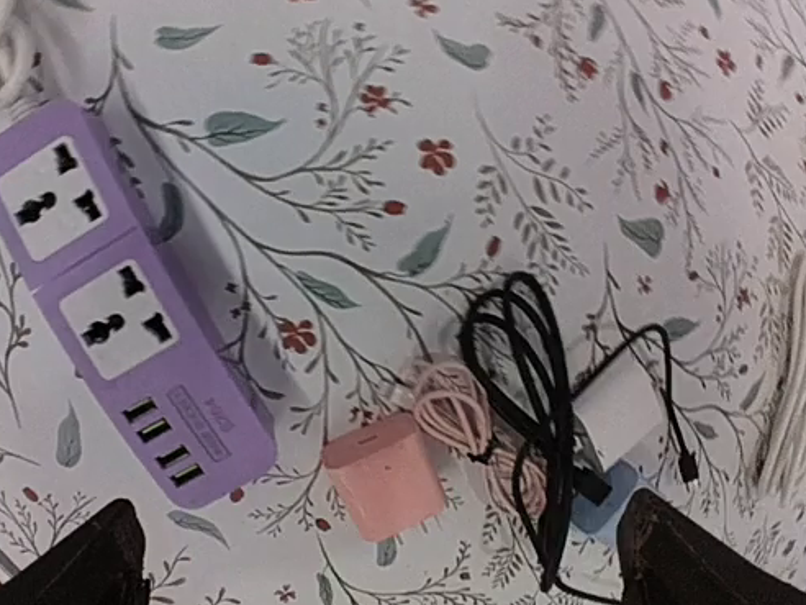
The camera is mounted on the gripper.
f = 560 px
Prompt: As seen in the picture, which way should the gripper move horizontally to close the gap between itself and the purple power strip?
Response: Left.

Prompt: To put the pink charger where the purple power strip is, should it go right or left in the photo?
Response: Left.

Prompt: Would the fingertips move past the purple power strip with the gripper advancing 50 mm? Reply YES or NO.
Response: NO.

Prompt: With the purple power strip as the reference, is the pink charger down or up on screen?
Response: Down.

